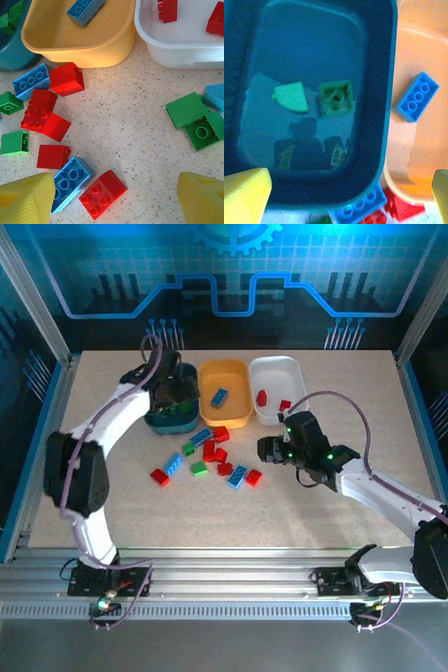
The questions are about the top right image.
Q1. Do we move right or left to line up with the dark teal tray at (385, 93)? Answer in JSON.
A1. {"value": "right"}

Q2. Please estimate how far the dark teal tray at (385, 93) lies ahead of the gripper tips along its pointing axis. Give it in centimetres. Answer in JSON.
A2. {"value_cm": 10.5}

